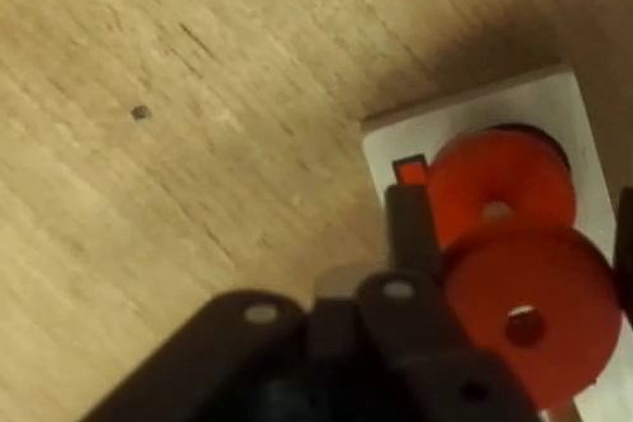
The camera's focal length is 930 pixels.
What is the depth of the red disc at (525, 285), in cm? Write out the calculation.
Actual size ≈ 3.2 cm
Edges: (474, 233), (604, 366)
Size in pixels = √((604 − 474)² + (366 − 233)²) = 186 px
Distance = focal length × actual size ÷ size in pixels = 930 × 3.2 ÷ 186 = 16.0 cm
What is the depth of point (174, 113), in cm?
23.6
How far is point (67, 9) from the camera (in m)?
0.230
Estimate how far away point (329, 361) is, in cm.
11.7
